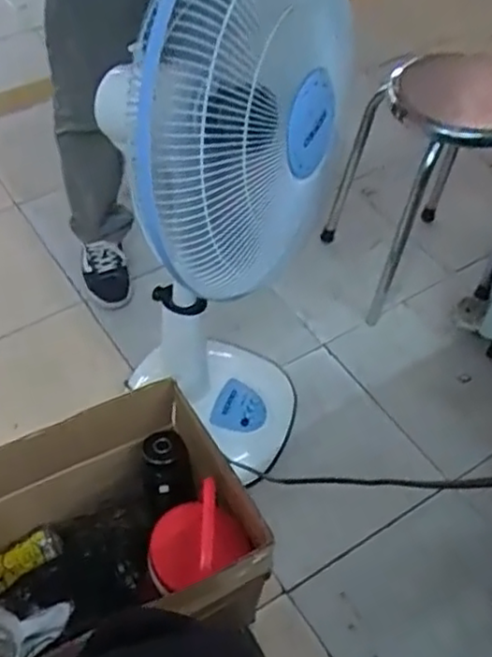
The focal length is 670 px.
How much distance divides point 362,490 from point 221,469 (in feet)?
1.452

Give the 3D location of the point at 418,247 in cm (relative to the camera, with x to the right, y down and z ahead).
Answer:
(43.7, -20.5, 176.8)

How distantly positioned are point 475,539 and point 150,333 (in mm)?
835

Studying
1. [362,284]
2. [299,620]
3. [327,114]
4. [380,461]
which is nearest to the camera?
[327,114]

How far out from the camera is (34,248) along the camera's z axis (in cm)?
165.5

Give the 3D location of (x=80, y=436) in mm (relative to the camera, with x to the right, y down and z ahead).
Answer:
(-252, 165, 1006)

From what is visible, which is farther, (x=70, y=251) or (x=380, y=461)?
(x=70, y=251)

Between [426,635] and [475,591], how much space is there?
0.119 metres

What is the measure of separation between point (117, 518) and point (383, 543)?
50.2cm

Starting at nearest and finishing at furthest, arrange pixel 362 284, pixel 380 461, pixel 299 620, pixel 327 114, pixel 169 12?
pixel 169 12
pixel 327 114
pixel 299 620
pixel 380 461
pixel 362 284

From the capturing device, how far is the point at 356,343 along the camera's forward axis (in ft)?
5.189

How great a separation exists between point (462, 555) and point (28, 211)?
1297 mm

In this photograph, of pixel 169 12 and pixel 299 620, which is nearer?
pixel 169 12

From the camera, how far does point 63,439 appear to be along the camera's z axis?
98.9 centimetres

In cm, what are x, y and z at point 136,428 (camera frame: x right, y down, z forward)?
(-17.7, 16.1, 107.2)

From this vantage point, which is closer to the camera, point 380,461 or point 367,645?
point 367,645

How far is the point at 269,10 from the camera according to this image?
27.05 inches

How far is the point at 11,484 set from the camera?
1.015 metres

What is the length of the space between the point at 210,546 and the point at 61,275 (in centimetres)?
92.4

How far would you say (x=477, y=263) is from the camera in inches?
68.22

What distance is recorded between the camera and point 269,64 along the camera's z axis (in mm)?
701

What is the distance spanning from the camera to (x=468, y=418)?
148.5 centimetres

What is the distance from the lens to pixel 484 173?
1.958 meters
